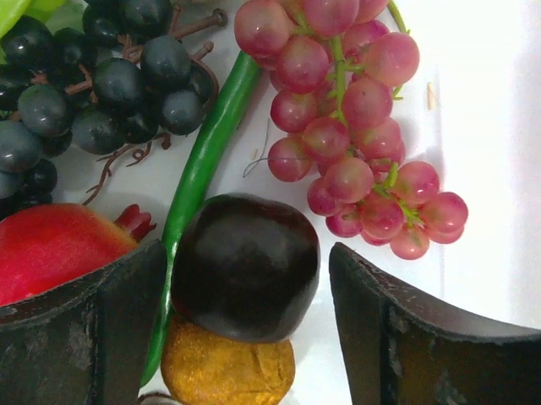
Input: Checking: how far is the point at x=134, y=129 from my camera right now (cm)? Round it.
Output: It's about 14cm away.
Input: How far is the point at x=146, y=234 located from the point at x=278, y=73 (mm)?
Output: It comes to 98mm.
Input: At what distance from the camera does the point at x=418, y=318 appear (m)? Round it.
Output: Around 0.07m.
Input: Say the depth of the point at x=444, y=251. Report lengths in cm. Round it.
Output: About 19cm.
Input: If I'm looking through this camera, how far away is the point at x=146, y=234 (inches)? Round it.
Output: Around 7in.
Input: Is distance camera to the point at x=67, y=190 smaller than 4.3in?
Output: No.
